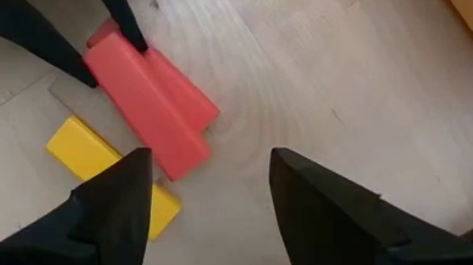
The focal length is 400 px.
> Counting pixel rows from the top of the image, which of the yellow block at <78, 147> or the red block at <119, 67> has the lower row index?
the red block
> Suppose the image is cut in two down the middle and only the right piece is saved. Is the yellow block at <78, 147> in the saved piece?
no
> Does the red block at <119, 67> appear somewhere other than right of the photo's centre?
yes
